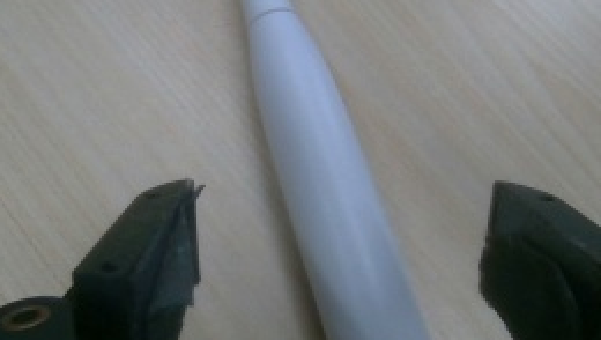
**Question:** Estimate depth: point (232, 45).
**Answer:** Maybe 0.169 metres.

**Question:** The white handle at (331, 216) and point (220, 65): distance?
**Answer:** 0.065 metres

**Question:** Could you work out the distance between point (158, 253) and point (28, 40)?
**Answer:** Roughly 0.116 metres.

**Question:** What is the depth value of the white handle at (331, 216)?
**Answer:** Roughly 0.136 metres from the viewpoint.

**Question:** Camera-wise, point (588, 234) or point (1, 63), which is closer?
**Answer:** The nearer one is point (588, 234).

**Question:** Depth of point (158, 253) from the viewer?
**Answer:** It's roughly 0.075 metres from the lens.

**Question:** Along the viewing direction, how far away is point (28, 40)?
**Answer:** 0.157 metres.

**Question:** What distance separates point (220, 65) from the camera?
**Answer:** 0.166 metres, roughly.

